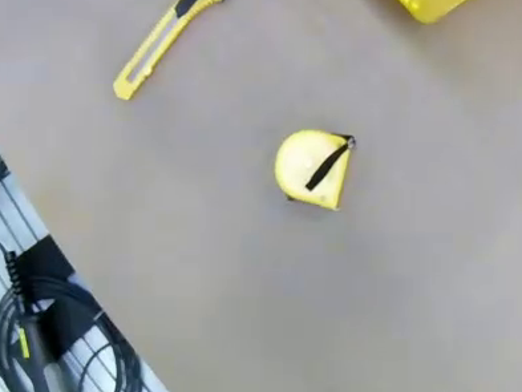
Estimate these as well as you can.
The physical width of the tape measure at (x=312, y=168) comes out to 5.9 cm.
